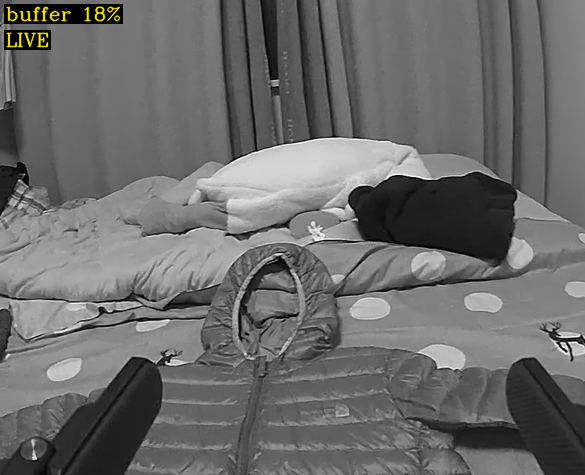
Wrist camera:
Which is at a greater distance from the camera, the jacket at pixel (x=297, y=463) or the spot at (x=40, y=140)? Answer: the spot at (x=40, y=140)
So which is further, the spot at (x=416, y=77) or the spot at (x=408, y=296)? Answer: the spot at (x=416, y=77)
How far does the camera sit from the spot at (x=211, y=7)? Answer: 47.9 in
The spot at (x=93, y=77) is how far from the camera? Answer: 52.7 in
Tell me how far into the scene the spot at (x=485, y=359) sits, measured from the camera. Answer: 17.4 in
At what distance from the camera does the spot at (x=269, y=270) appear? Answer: 23.9 in
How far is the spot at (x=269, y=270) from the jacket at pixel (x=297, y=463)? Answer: 12.7 in
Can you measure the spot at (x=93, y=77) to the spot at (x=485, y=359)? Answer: 60.2 in
